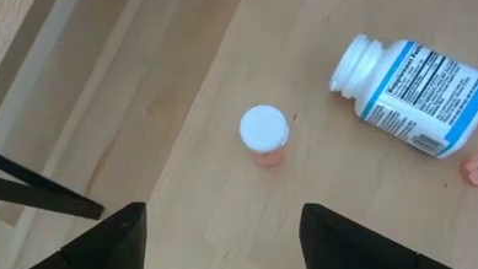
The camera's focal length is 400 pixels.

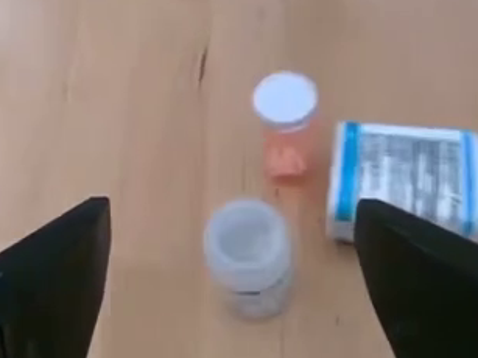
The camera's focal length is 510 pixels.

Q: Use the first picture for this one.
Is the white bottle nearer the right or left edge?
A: Right.
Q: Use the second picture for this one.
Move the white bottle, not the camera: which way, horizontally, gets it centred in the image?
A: Left.
